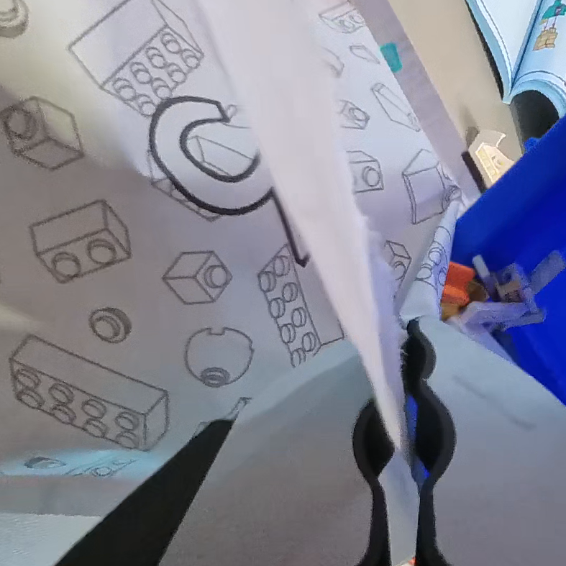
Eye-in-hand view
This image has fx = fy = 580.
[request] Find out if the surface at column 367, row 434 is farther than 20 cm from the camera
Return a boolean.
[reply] False
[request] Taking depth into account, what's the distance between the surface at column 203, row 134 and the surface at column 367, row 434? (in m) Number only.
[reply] 0.076
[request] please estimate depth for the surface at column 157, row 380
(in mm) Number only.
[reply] 137
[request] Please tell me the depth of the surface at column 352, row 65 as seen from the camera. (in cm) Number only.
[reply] 17.2
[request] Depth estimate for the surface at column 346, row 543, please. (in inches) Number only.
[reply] 2.8
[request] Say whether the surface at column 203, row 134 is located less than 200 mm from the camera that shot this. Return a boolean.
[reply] True
